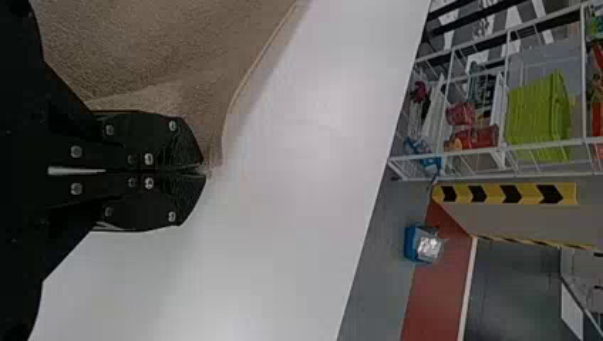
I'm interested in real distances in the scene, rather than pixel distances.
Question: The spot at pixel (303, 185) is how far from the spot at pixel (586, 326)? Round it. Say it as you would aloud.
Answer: twenty-seven feet

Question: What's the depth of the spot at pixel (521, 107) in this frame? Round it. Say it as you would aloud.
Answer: five feet

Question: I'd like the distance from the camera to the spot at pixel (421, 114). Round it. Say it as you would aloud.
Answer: six feet

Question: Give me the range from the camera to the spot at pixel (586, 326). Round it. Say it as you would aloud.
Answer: nineteen feet

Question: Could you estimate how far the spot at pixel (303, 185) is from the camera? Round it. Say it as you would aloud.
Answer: one foot

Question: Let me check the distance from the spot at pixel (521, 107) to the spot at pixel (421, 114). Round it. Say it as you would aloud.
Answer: two feet

